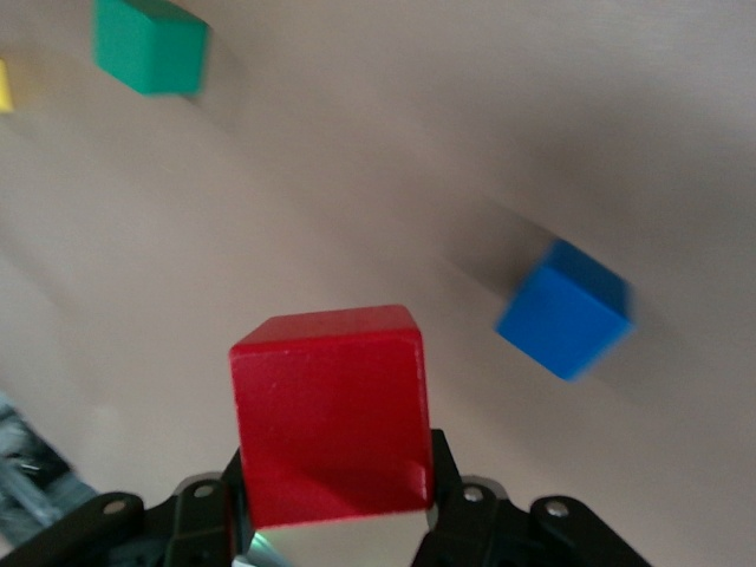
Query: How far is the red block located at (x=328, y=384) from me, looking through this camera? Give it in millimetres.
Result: ~119 mm.
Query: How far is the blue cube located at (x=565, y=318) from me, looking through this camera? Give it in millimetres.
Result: ~232 mm.
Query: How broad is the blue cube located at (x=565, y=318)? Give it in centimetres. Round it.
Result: ~5 cm.
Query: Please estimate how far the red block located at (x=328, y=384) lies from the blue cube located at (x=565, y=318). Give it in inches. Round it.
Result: ~6 in.
